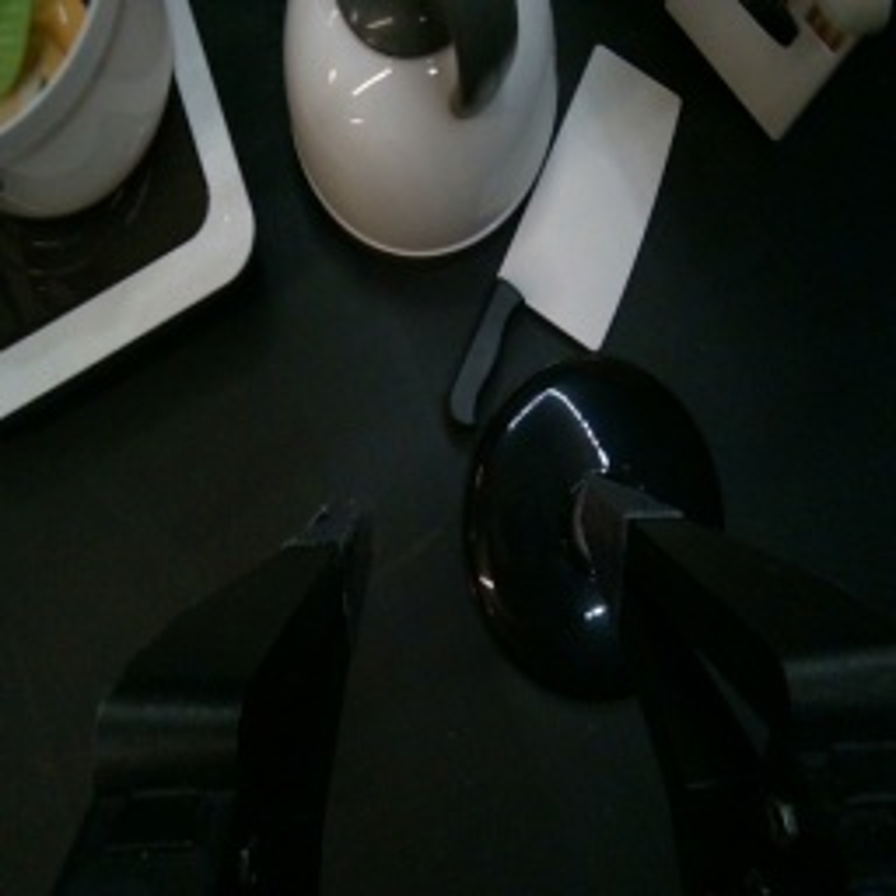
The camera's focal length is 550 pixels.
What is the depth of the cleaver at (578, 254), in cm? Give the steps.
Physical span ≈ 4.9 cm
Edge pixels: (518, 230), (628, 275)
Span in the image = sqrt((628 - 518)^2 + (275 - 230)^2) = 119 px
Depth = focal length * physical span / span in the image = 550 * 4.9 / 119 = 22.6 cm
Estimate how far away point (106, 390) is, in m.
0.220
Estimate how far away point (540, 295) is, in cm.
23.1
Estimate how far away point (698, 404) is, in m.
0.232
